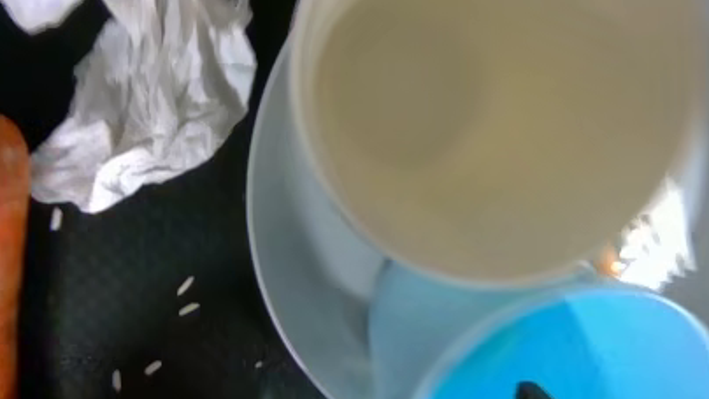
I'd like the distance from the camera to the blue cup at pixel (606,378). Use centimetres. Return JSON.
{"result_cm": 12.1}
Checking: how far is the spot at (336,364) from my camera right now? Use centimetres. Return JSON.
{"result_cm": 19.1}
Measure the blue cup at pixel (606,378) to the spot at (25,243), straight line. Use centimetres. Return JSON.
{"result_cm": 16.8}
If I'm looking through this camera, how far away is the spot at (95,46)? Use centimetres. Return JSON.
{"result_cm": 16.7}
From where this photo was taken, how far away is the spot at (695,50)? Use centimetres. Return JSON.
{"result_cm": 10.8}
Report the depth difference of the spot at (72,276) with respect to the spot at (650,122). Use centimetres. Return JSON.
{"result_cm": 7.2}
